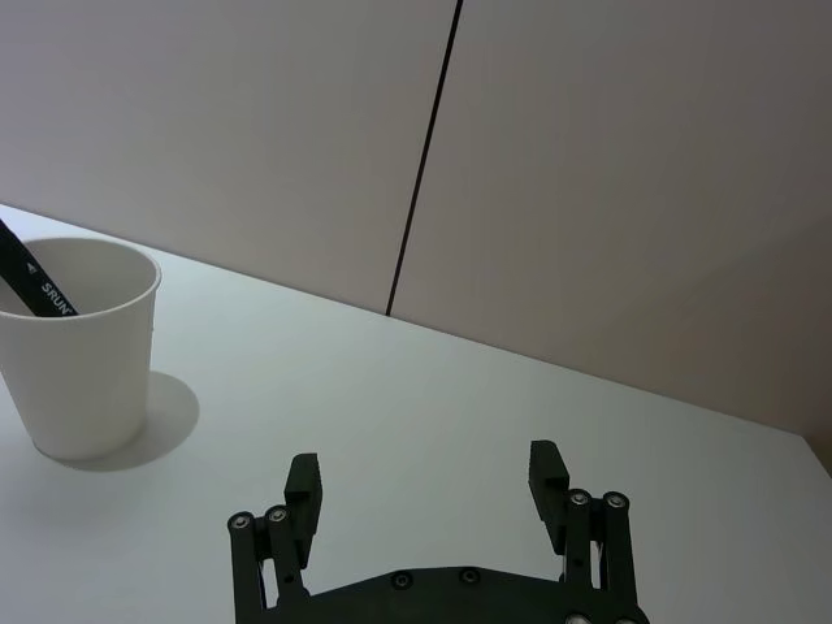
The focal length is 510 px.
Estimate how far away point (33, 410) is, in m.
0.28
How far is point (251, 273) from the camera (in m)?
0.52
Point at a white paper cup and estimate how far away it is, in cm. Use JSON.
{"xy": [79, 355], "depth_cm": 25.4}
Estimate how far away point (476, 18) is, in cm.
37.0
